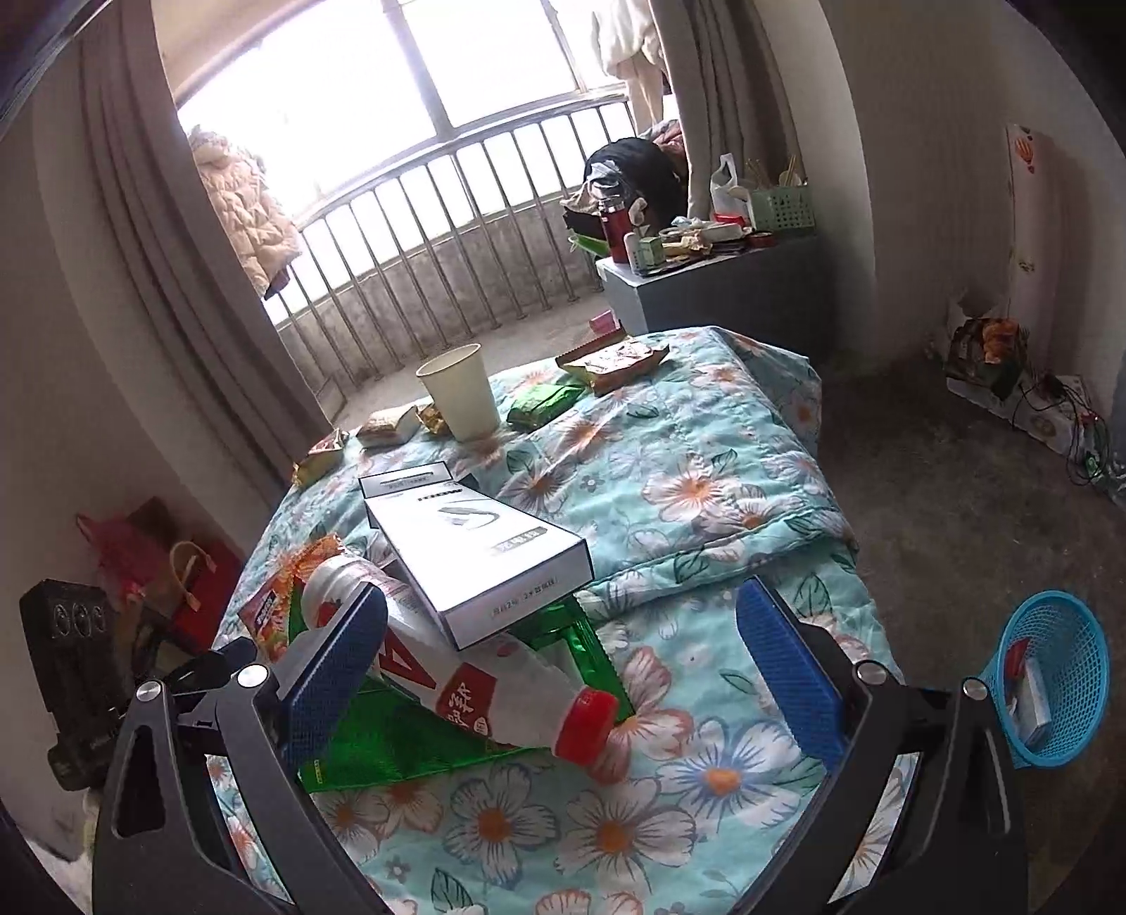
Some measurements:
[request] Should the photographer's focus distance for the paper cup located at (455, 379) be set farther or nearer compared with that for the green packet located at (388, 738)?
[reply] Farther.
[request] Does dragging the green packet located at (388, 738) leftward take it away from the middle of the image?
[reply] Yes.
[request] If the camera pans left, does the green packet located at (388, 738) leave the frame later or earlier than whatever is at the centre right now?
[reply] Later.
